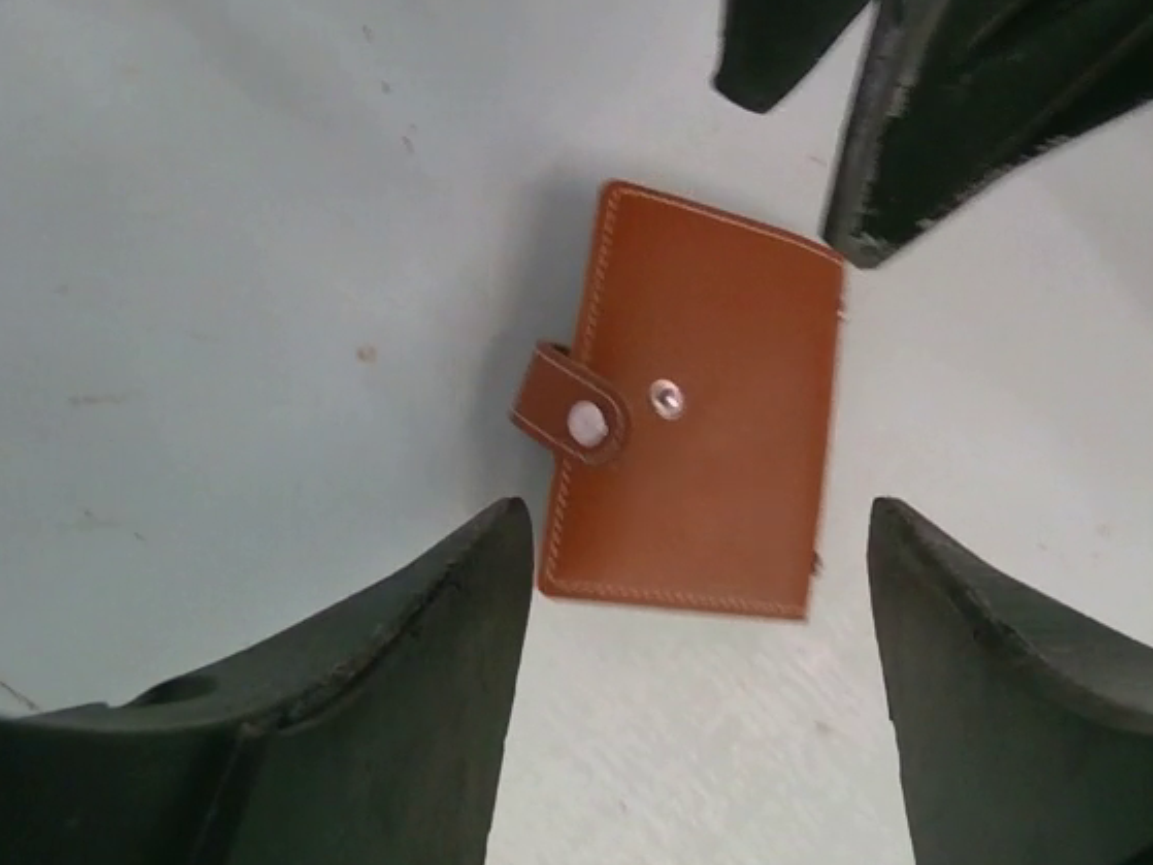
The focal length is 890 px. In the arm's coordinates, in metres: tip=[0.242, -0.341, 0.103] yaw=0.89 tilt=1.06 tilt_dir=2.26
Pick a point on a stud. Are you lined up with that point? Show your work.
Stud: pixel (665, 397)
Spot straight below the gripper: (605, 526)
Offset right in the image ≈ 0.015 m
Offset up in the image ≈ 0.033 m
Image right, in the arm's axes = (cos(yaw), sin(yaw)) = (cos(0.89), sin(0.89)) = (0.629, 0.777)
Image up, in the arm's axes = (-sin(yaw), cos(yaw)) = (-0.777, 0.629)
Move = offset right × image right + offset up × image up = 0.015 × (0.629, 0.777) + 0.033 × (-0.777, 0.629) = (-0.016, 0.032) m
New position = tip + move = (0.242, -0.341) + (-0.016, 0.032) = (0.226, -0.309) m
Distance to move = √((-0.016)² + 0.032²) = 0.036 m
Lined up (within 0.02 m)? 0.036 ≥ 0.02, so no
